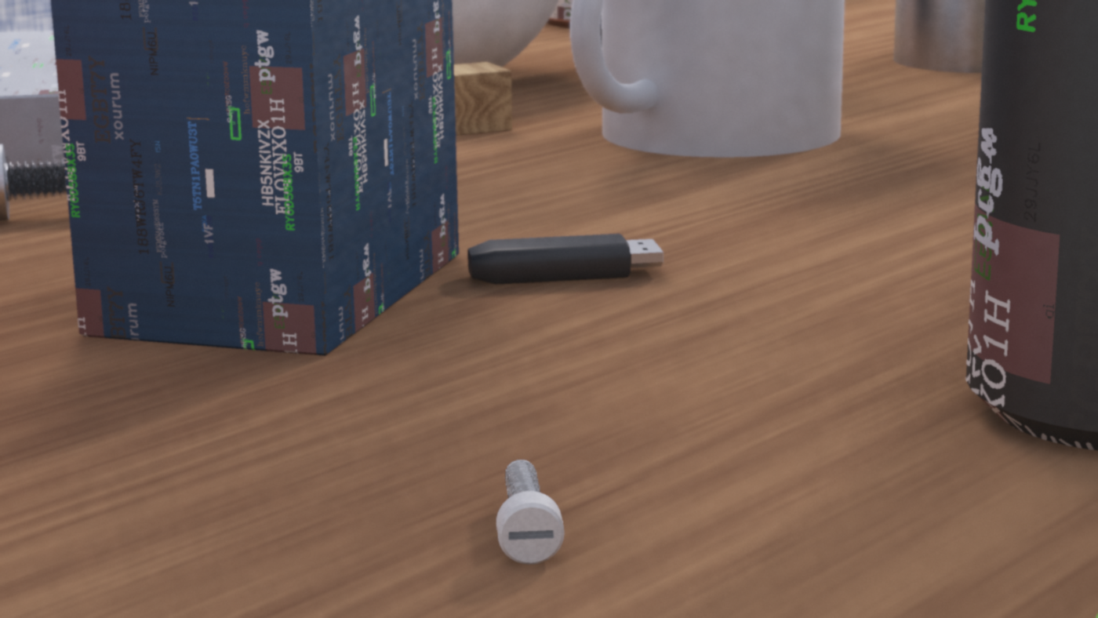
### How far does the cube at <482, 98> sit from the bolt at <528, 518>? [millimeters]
386 millimetres

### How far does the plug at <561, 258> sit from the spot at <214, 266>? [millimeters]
97 millimetres

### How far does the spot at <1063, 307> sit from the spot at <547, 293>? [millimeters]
159 millimetres

